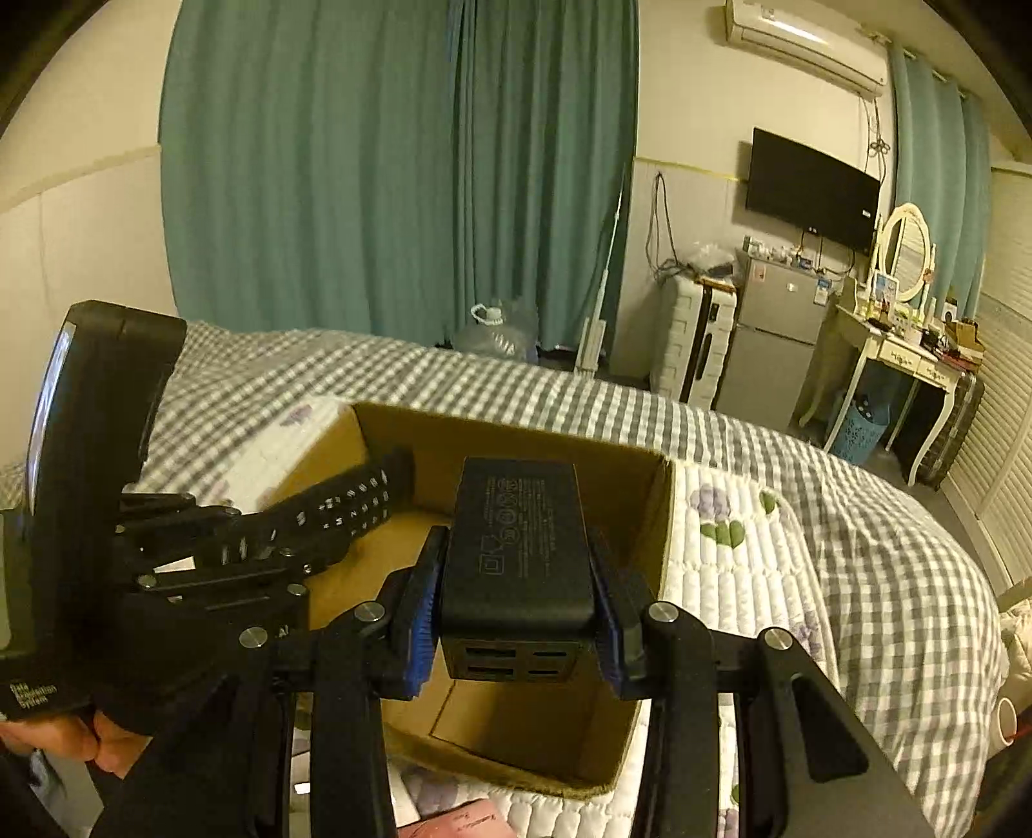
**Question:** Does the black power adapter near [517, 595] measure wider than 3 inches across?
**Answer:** No

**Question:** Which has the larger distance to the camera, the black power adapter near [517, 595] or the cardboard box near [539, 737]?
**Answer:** cardboard box

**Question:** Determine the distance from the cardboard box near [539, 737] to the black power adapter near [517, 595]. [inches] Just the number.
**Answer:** 7.5

